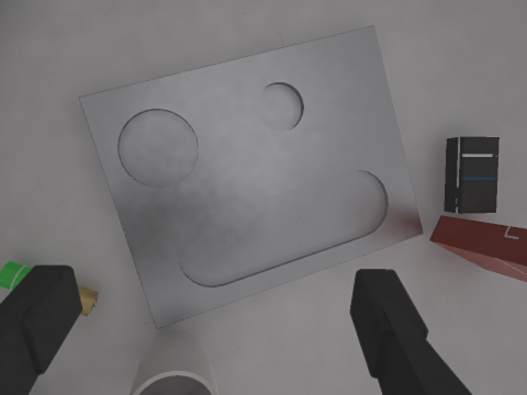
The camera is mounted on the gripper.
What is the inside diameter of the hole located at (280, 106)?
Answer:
about 1 in
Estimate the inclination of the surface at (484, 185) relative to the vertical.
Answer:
about 90°
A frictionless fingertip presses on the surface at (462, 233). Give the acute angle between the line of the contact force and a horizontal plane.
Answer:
about 0°
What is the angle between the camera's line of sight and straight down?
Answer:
about 13°
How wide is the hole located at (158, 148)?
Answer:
about 2 in
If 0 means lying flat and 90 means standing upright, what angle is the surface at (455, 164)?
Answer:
about 90°
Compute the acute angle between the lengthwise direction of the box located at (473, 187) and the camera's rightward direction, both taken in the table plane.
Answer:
about 90°
